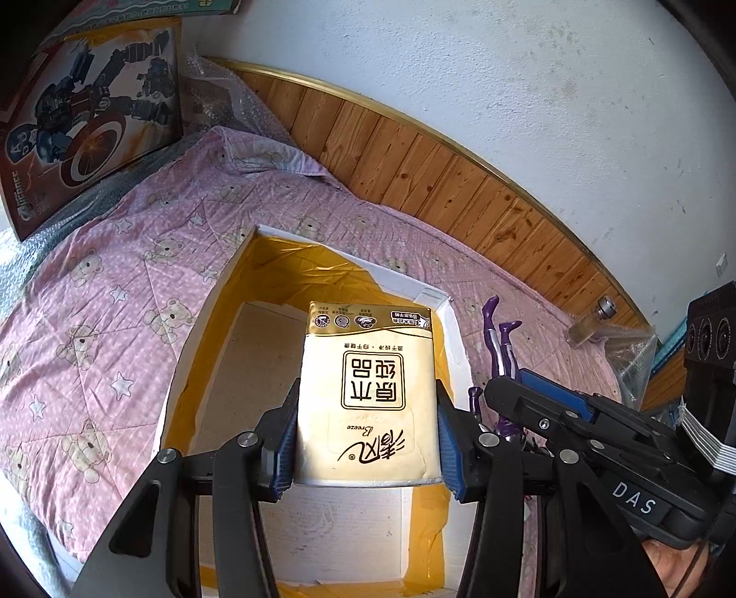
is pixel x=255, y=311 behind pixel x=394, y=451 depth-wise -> yes
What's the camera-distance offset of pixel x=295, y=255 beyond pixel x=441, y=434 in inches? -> 7.3 in
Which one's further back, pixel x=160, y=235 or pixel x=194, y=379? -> pixel x=160, y=235
